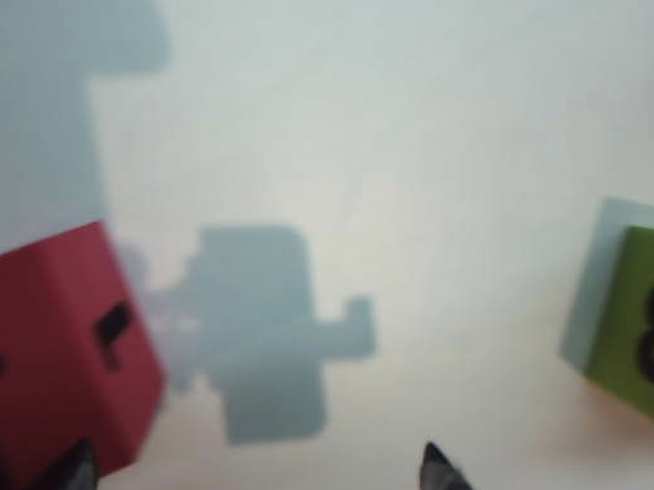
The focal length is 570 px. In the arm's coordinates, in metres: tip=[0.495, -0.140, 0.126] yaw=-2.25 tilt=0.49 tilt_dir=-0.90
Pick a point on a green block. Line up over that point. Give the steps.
Green block: at (650, 349)
Going straight down, the gripper lands at: (251, 351)
Gap right in the picture: about 0.115 m
Gap up in the picture: about 0.004 m
Picture right, in the arm's axes = (cos(yaw), sin(yaw)) = (cos(-2.25), sin(-2.25)) = (-0.628, -0.778)
Picture up, in the arm's axes = (-sin(yaw), cos(yaw)) = (0.778, -0.628)
Move = gap right * picture right + gap up * picture up = 0.115 * (-0.628, -0.778) + 0.004 * (0.778, -0.628) = (-0.069, -0.092) m
New position = tip + move = (0.495, -0.140) + (-0.069, -0.092) = (0.426, -0.232) m
Length of the move = sqrt((-0.069)^2 + (-0.092)^2) = 0.115 m
Lined up to begin with (within 0.02 m)? 0.115 >= 0.02, so no
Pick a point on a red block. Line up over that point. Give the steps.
Red block: at (24, 353)
Going straight down, the gripper lands at: (251, 351)
Gap right in the picture: about -0.045 m
Gap up in the picture: about 0.013 m
Picture right, in the arm's axes = (cos(yaw), sin(yaw)) = (cos(-2.25), sin(-2.25)) = (-0.628, -0.778)
Picture up, in the arm's axes = (-sin(yaw), cos(yaw)) = (0.778, -0.628)
Move = gap right * picture right + gap up * picture up = -0.045 * (-0.628, -0.778) + 0.013 * (0.778, -0.628) = (0.038, 0.027) m
New position = tip + move = (0.495, -0.140) + (0.038, 0.027) = (0.533, -0.113) m
Length of the move = sqrt(0.038^2 + 0.027^2) = 0.047 m
Lined up to begin with (within 0.02 m)? 0.047 >= 0.02, so no
